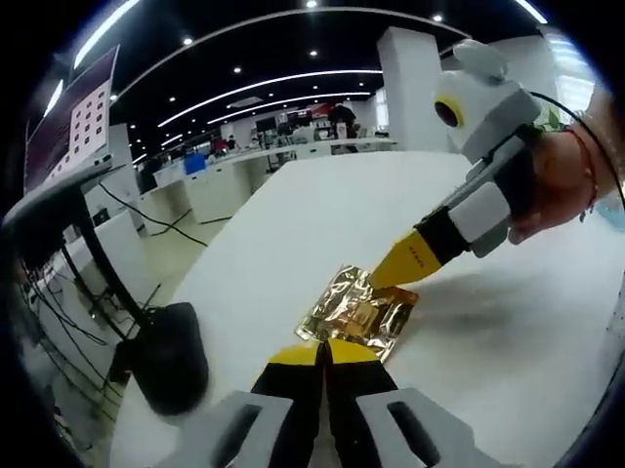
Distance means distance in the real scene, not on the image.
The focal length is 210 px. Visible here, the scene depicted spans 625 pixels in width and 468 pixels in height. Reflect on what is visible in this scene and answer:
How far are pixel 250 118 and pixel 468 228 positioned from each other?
5.58m

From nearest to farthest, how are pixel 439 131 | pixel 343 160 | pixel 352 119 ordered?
pixel 343 160
pixel 439 131
pixel 352 119

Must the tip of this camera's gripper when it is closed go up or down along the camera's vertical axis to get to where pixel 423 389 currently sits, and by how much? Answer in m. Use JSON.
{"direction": "down", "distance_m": 0.022}

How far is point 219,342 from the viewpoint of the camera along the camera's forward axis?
119 millimetres

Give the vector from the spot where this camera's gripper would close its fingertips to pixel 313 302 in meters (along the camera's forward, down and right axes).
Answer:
(0.023, -0.009, -0.003)

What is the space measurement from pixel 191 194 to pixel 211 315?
2804 mm

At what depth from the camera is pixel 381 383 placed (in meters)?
0.07

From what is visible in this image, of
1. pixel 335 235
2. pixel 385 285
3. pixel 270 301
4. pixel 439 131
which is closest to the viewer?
pixel 385 285

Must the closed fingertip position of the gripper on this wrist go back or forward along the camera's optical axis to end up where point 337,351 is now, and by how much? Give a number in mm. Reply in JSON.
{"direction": "back", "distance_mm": 34}

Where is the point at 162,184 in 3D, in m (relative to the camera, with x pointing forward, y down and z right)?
(2.239, -0.891, -2.303)

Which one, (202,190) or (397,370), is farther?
(202,190)

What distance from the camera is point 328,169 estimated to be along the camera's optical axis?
0.61m

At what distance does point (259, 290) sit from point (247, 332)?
0.147 feet

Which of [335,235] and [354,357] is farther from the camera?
[335,235]

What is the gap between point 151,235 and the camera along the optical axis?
248.6 cm

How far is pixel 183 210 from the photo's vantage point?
287.2 centimetres

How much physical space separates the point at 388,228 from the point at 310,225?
97 mm

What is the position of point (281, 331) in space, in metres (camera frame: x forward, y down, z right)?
(0.127, 0.056, -0.026)

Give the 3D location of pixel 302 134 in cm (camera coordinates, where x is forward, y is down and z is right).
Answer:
(297.3, -180.9, -31.1)

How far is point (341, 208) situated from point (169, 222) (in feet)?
11.07

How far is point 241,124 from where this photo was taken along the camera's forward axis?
429.5cm

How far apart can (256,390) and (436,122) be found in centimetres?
302.3

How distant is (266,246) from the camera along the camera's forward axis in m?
0.23

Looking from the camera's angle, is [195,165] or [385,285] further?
[195,165]

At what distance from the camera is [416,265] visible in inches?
4.08

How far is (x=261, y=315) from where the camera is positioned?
5.54 inches

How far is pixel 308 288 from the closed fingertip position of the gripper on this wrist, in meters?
0.04
